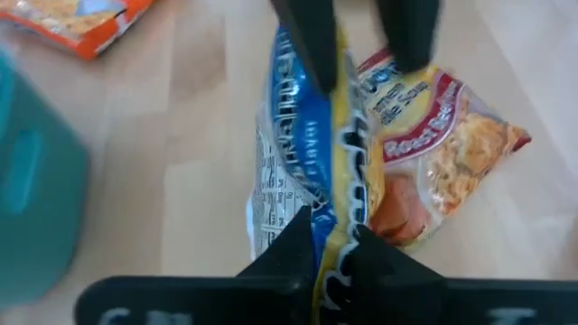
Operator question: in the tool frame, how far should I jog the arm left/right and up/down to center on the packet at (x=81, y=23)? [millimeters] 184 millimeters to the left, 84 millimeters up.
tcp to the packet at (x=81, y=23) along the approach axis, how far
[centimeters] 17 centimeters.
